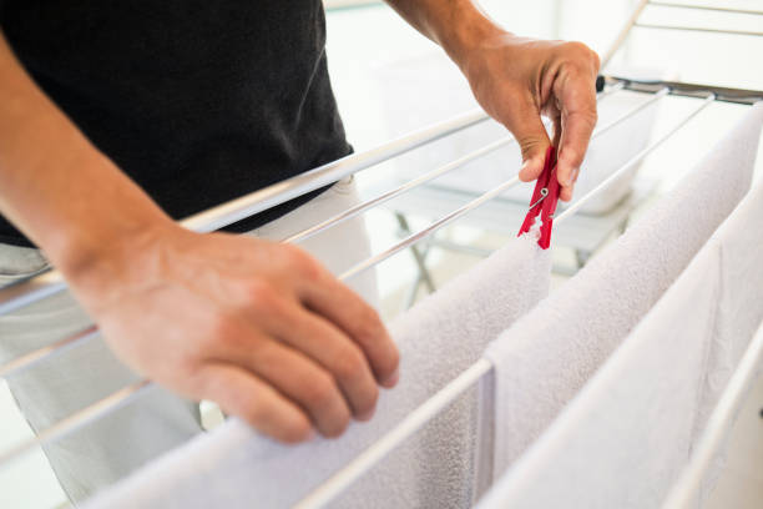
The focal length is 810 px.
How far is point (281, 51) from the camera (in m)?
0.639
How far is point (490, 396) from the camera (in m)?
0.439
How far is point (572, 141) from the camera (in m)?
0.580
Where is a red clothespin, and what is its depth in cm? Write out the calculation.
Position in the image: (544, 201)
Endpoints: (537, 243), (552, 147)
Apparent size = √((552 - 537)² + (243 - 147)²) = 97 px
True size ≈ 6.8 cm
Distance = focal length · true size / apparent size = 810 · 6.8 / 97 = 56.8 cm
